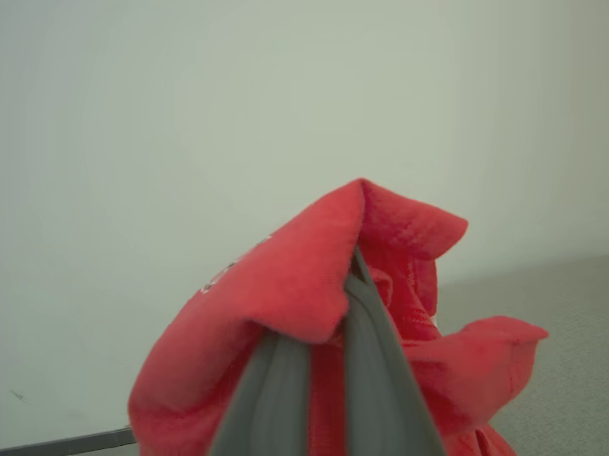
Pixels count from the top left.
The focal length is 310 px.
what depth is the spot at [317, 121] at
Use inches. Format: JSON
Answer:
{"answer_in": 22.6}
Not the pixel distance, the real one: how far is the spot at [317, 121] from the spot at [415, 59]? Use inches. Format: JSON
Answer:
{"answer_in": 8.4}
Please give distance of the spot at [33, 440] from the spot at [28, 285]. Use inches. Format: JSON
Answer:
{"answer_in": 15.3}
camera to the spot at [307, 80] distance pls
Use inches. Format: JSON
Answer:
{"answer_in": 21.6}
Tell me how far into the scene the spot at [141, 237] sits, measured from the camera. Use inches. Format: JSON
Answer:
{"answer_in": 22.9}
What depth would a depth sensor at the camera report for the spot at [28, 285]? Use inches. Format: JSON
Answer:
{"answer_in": 22.4}
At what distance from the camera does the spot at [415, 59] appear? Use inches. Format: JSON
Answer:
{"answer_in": 22.3}
